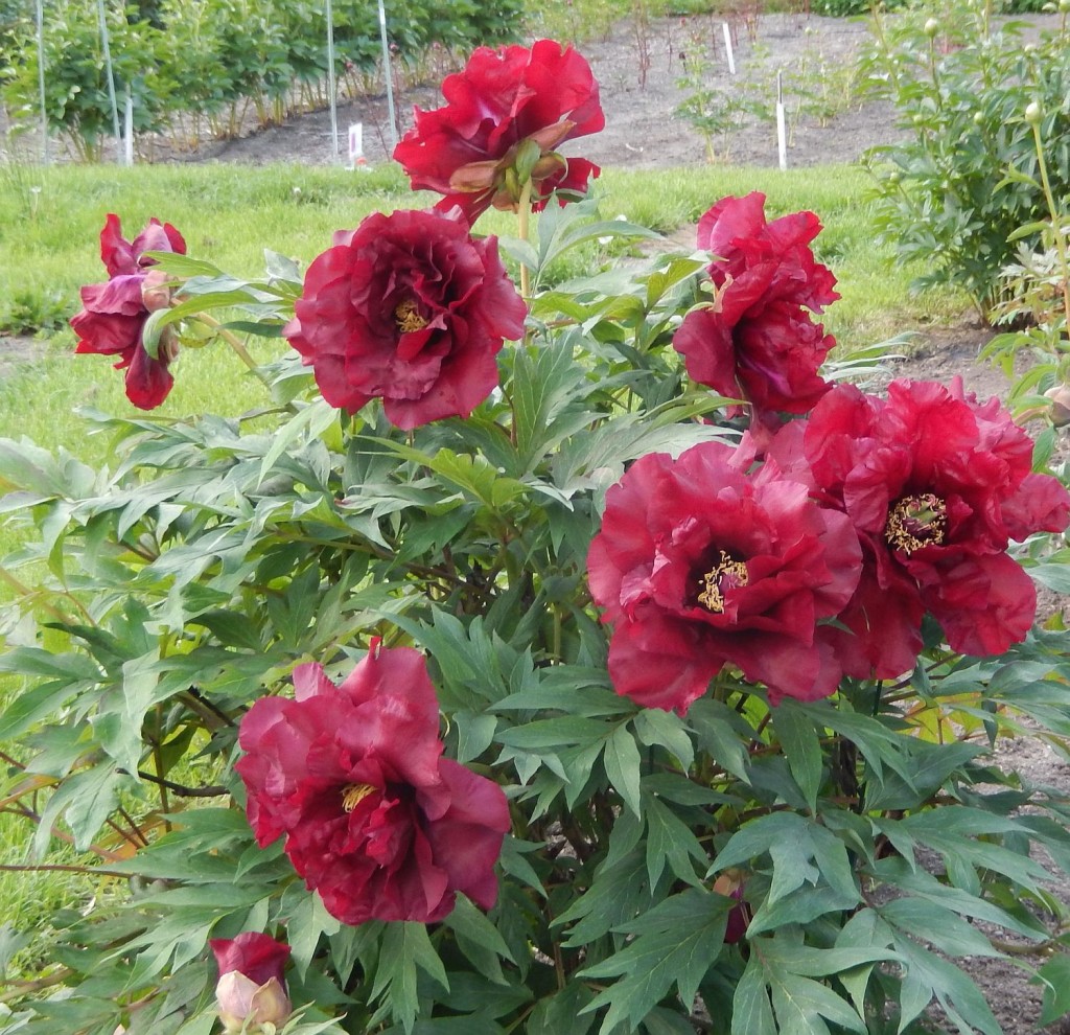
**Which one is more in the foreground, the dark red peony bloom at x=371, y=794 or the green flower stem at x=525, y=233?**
The dark red peony bloom.

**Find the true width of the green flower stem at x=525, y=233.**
9 mm.

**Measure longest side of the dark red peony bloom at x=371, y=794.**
158 mm.

